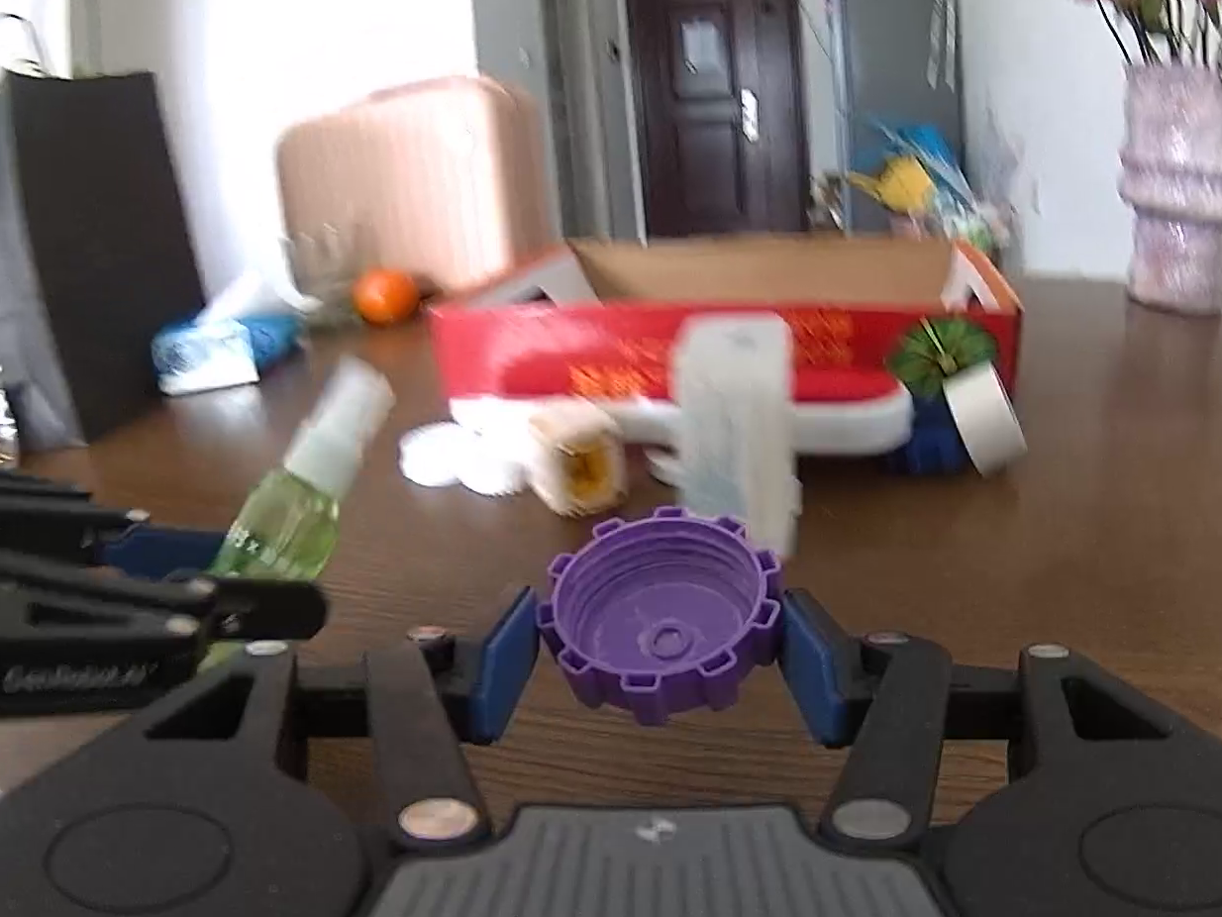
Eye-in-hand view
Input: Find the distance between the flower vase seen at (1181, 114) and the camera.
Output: The camera sees the flower vase seen at (1181, 114) at a depth of 49.7 cm.
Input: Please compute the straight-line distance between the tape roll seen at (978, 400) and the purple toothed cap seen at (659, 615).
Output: Between the tape roll seen at (978, 400) and the purple toothed cap seen at (659, 615), the distance is 22.2 cm.
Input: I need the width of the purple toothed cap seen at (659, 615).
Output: The real width of the purple toothed cap seen at (659, 615) is roughly 4.3 cm.
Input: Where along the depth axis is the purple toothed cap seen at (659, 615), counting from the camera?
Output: Looking through the camera, the purple toothed cap seen at (659, 615) is about 14.1 cm away.
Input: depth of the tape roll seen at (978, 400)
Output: The camera is separated from the tape roll seen at (978, 400) by 30.6 cm.
